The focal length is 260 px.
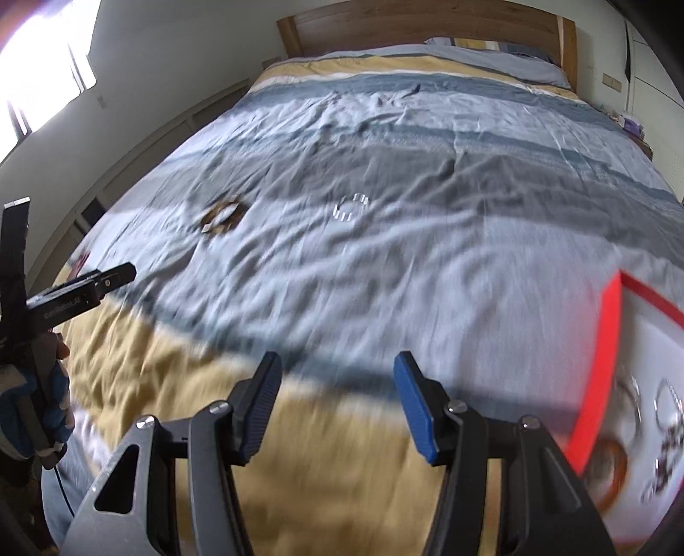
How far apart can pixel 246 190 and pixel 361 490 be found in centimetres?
39.8

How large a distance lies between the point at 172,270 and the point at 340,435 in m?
0.28

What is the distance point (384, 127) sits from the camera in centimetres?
41.8

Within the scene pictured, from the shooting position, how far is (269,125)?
1.880 feet

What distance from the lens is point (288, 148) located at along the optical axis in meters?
0.44

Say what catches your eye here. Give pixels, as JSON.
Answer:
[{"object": "thin black cable", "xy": [64, 497]}]

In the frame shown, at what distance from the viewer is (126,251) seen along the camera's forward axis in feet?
1.21

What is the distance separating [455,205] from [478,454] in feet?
0.86

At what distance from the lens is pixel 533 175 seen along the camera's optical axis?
0.26 m

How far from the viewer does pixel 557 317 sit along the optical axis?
6.25 inches

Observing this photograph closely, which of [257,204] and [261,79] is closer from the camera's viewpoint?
[257,204]

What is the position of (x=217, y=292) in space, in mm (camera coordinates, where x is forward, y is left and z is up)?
(254, 125, -5)

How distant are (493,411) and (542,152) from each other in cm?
42.8

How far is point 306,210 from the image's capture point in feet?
0.98

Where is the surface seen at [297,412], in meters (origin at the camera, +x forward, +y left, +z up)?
(0.166, 0.028, -0.086)

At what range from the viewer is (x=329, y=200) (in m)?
0.30

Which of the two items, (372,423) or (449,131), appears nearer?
(372,423)

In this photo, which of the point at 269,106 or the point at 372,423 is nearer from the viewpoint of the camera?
the point at 372,423
